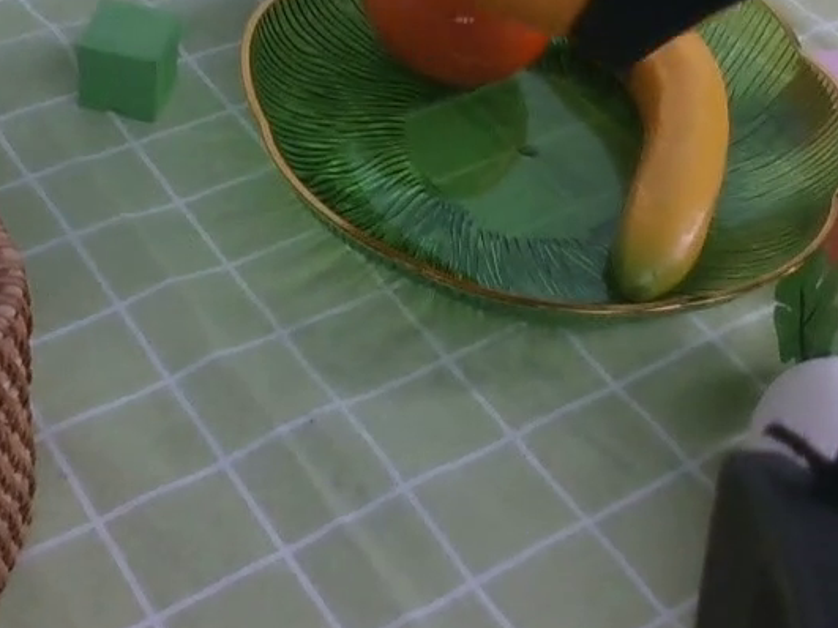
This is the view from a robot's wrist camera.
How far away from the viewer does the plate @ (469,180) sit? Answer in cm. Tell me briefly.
In this image, the depth of the plate @ (469,180) is roughly 57.9 centimetres.
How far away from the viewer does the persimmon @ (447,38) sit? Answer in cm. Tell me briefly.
In this image, the depth of the persimmon @ (447,38) is roughly 57.5 centimetres.
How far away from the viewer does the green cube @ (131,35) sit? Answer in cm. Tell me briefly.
In this image, the depth of the green cube @ (131,35) is roughly 61.6 centimetres.
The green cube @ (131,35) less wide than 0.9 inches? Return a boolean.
false
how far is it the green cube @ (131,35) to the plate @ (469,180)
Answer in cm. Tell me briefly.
The segment joining the green cube @ (131,35) and the plate @ (469,180) has a length of 15.9 centimetres.
